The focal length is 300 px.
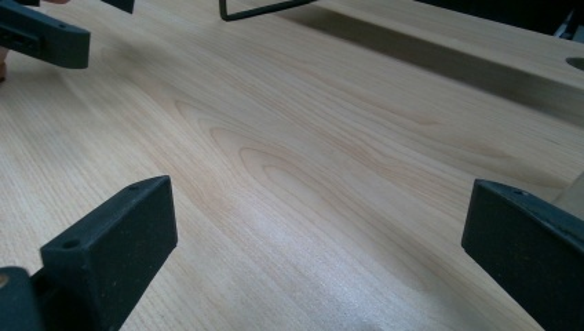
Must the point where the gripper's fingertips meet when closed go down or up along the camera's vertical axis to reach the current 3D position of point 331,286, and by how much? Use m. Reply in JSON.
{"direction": "down", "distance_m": 0.052}

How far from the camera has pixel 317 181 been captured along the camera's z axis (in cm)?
19.6

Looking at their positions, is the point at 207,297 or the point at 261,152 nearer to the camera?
the point at 207,297

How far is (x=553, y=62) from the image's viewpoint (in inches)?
15.87

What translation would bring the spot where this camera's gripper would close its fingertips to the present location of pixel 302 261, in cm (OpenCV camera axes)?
(-0.3, 4.3, 4.2)

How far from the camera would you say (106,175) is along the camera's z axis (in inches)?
7.25

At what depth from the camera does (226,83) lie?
0.276 meters

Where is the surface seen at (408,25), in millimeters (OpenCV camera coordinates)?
(177, -212, 452)

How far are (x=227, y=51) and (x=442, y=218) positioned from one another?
0.265 metres

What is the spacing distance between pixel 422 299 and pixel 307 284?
56 mm

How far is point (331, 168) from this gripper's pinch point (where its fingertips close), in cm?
9.5

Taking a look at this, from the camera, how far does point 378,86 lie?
0.299m

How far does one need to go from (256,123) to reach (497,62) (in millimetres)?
339

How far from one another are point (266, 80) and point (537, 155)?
0.238 m

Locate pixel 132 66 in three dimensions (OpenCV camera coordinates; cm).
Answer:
(-15.1, -9.3, 28.3)

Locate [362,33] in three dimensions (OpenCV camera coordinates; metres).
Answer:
(0.097, -0.179, 0.406)

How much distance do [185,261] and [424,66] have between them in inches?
12.94

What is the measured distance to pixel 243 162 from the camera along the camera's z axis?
0.203 metres

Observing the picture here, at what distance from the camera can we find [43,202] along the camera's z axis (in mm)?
167

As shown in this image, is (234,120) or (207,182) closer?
(207,182)

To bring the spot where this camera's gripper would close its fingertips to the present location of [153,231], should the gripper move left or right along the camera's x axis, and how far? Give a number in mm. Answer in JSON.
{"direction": "left", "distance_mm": 46}

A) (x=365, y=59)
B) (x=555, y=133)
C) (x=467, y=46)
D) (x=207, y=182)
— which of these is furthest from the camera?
(x=467, y=46)

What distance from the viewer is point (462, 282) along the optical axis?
153 millimetres

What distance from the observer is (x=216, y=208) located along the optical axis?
0.173 meters

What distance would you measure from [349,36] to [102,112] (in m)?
0.305

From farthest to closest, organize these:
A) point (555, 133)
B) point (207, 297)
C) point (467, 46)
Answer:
point (467, 46), point (555, 133), point (207, 297)

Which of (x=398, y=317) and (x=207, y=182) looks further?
(x=207, y=182)
